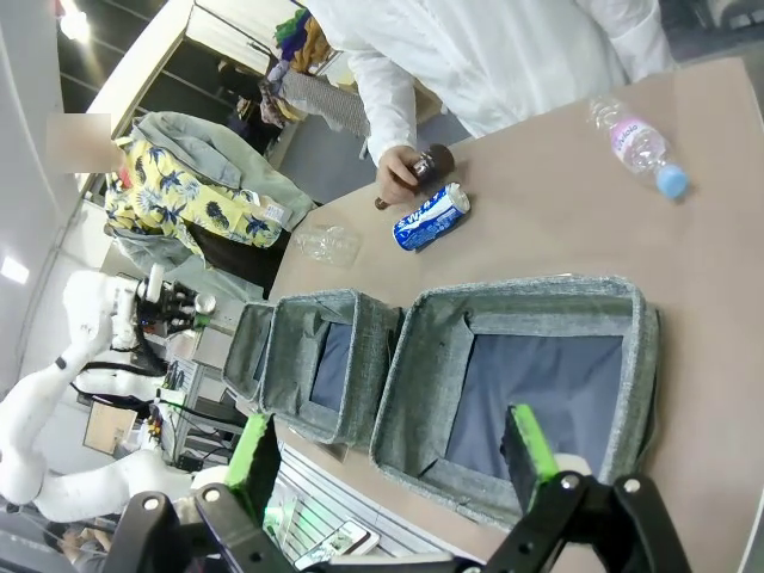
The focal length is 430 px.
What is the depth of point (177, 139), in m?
1.164
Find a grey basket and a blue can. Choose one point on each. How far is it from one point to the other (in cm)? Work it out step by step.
Grey basket: at (558, 309), depth ≈ 42.4 cm
Blue can: at (418, 229), depth ≈ 66.3 cm
Gap in the image plane ≈ 17.3 cm
Depth gap = 66.3 - 42.4 = 23.9 cm
Distance = √(gap in the image plane² + depth gap²) = √(17.3² + 23.9²) = 29.5 cm
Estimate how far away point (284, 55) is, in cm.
222.1
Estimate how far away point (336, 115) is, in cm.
240.1
